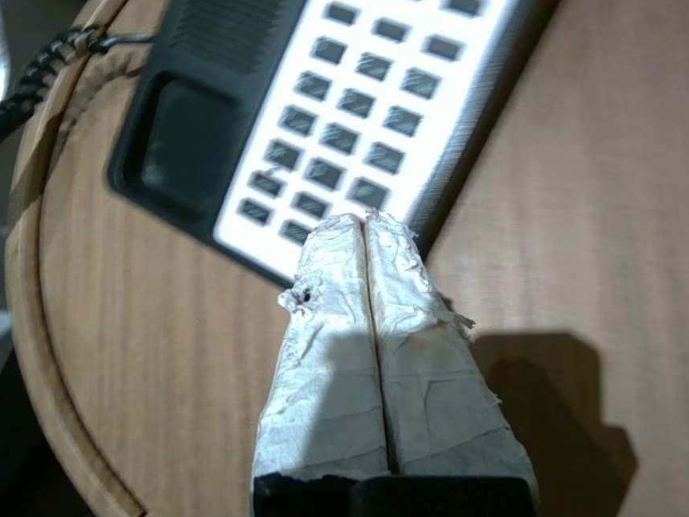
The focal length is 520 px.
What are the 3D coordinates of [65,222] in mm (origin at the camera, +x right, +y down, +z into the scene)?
(-151, -19, 269)

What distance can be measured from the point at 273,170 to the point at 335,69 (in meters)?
0.04

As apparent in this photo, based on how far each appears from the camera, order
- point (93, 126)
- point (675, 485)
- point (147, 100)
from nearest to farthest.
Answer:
point (675, 485) → point (147, 100) → point (93, 126)

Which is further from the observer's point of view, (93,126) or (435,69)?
(93,126)

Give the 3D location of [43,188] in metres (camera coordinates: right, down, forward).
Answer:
(-0.169, -0.039, 0.278)

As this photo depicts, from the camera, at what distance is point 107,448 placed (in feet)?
0.81

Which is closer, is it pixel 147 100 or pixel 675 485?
pixel 675 485

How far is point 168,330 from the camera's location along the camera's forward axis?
0.25 m

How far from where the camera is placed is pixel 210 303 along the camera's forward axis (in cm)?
24.3

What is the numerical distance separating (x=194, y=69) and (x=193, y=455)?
0.17 meters

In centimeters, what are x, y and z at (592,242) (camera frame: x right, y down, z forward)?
(9.8, -0.6, 20.8)

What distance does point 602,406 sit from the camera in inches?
7.80

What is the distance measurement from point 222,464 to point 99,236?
13.2 centimetres

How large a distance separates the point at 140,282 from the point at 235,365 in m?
0.07

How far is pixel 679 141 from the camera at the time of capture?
0.672 ft

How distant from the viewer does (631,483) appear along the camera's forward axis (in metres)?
0.19

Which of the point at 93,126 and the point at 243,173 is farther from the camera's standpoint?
the point at 93,126

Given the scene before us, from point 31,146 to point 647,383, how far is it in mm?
316

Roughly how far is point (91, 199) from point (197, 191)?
83mm

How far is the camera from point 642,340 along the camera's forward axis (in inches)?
7.79

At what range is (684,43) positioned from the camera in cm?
20.9

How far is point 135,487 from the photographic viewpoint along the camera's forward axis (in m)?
0.24

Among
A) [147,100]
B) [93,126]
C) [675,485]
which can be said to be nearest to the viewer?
[675,485]
